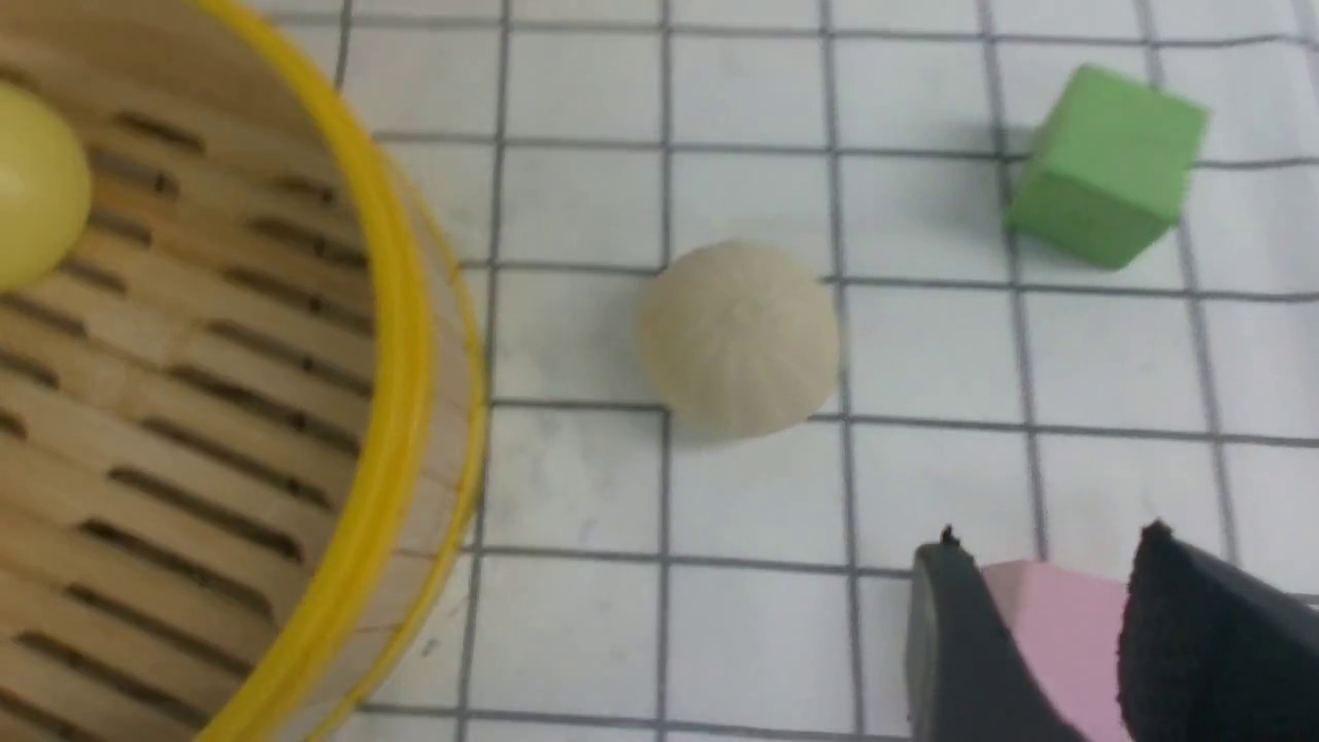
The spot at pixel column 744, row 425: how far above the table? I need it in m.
About 0.021 meters
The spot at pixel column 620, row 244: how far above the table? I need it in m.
About 0.000 meters
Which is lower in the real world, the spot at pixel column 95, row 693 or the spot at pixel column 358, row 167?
The spot at pixel column 95, row 693
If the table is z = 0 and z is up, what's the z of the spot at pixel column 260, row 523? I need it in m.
About 0.027 meters
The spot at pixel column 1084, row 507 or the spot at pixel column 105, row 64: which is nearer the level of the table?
The spot at pixel column 1084, row 507
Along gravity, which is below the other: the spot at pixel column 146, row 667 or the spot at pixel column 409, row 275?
The spot at pixel column 146, row 667
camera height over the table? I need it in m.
About 0.246 meters
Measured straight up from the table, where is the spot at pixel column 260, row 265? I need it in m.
About 0.026 meters
